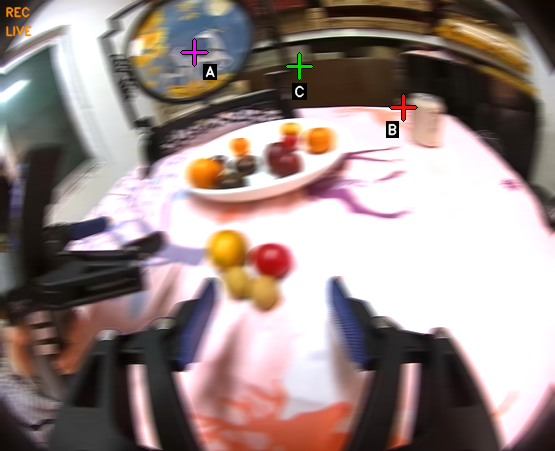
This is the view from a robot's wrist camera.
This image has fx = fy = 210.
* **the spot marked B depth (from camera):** 0.81 m.
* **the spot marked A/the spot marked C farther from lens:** The spot marked C.
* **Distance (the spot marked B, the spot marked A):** 0.99 m.
